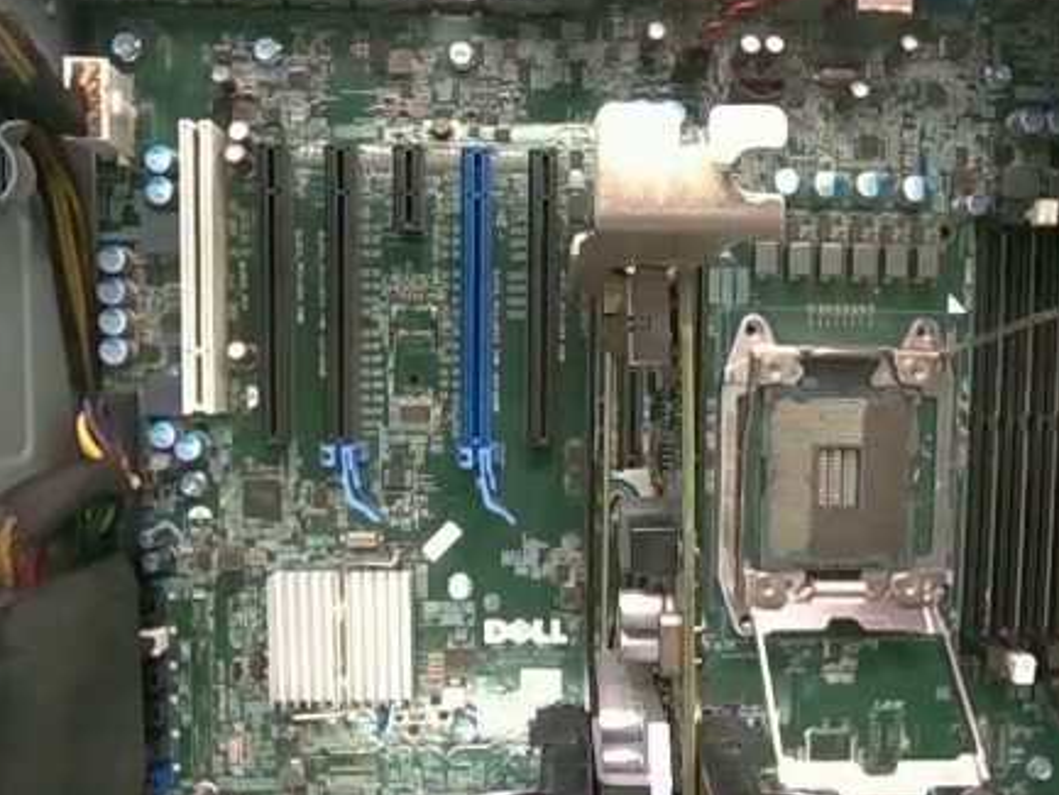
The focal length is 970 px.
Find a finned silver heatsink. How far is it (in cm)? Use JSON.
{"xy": [343, 624], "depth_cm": 29.8}
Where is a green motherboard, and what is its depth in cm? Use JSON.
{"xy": [375, 468], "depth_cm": 30.0}
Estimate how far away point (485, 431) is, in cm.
29.5
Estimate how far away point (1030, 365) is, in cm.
31.2
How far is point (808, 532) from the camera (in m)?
0.309
